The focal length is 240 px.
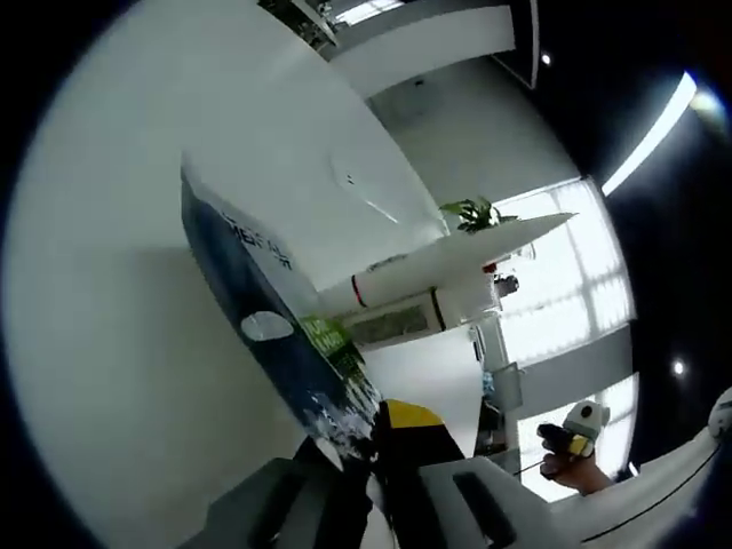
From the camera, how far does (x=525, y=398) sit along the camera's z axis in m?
2.07

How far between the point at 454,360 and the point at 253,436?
1.732 feet

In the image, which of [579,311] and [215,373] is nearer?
[215,373]

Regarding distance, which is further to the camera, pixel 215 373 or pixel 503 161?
pixel 503 161

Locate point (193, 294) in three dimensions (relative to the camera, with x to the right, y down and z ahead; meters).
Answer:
(-0.088, 0.002, 0.092)

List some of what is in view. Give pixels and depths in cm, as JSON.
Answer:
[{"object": "potted plant", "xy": [475, 213], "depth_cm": 98.1}]

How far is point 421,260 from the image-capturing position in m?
0.14

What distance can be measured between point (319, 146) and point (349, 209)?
0.10 meters

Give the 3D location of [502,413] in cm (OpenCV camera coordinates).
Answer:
(109.6, 107.5, 169.4)

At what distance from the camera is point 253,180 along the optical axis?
151 mm

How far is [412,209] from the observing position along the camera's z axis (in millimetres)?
665

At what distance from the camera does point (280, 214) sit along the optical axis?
169 mm

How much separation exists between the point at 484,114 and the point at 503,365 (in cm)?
285.6

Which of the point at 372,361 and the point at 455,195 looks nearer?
the point at 372,361

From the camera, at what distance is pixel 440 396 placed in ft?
1.21

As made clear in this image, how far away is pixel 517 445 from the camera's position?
2.04 m

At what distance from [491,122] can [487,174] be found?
2.417 ft

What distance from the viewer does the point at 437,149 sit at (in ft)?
7.77
